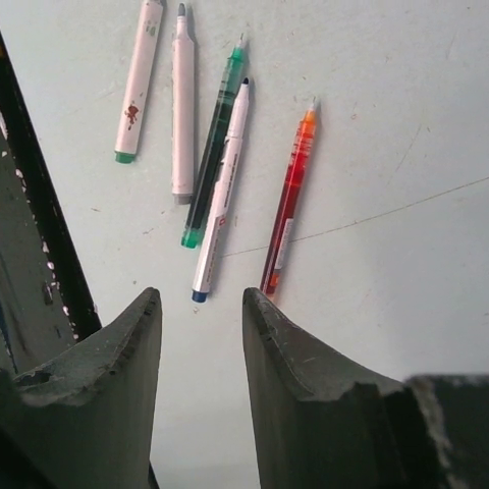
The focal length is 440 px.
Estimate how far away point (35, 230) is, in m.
0.305
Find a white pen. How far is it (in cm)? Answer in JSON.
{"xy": [206, 265], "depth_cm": 26.3}
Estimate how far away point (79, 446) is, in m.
0.059
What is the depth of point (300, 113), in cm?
24.0
